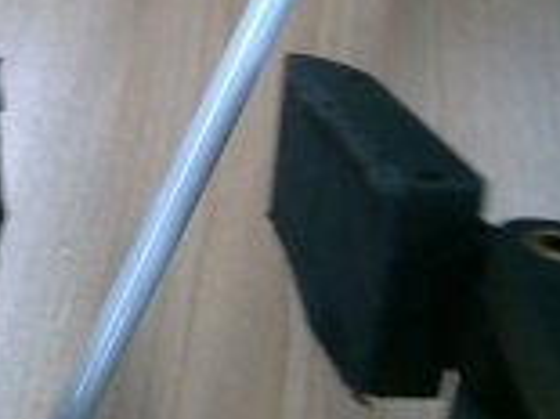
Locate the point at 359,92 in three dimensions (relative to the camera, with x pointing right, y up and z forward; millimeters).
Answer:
(9, 14, 97)

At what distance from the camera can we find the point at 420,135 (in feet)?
0.292

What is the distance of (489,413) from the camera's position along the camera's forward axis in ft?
0.265

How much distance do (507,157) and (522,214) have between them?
0.043 feet

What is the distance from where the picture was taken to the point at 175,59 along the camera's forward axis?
178 mm

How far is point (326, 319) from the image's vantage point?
3.77 inches

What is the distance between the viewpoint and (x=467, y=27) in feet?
0.641

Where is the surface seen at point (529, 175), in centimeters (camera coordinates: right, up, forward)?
(5.1, 0.8, 18.2)

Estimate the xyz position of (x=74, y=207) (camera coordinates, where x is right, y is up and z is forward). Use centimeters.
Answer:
(-4.2, 0.0, 15.9)

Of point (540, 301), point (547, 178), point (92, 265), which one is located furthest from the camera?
point (547, 178)

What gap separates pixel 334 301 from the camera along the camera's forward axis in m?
0.094

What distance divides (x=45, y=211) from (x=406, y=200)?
0.322 feet

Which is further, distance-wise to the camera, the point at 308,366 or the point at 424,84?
the point at 424,84

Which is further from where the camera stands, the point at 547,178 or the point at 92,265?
the point at 547,178

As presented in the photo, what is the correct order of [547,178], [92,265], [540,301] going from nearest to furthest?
[540,301] < [92,265] < [547,178]

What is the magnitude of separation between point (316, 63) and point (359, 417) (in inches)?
3.01

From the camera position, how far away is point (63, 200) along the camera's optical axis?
0.522 ft

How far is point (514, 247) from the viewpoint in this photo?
0.081 metres

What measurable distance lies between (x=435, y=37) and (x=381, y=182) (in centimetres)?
12.0

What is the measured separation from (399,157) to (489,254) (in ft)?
0.040

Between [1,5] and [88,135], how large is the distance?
0.042 metres

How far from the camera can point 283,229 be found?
0.106 metres

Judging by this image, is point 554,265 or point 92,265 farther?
point 92,265
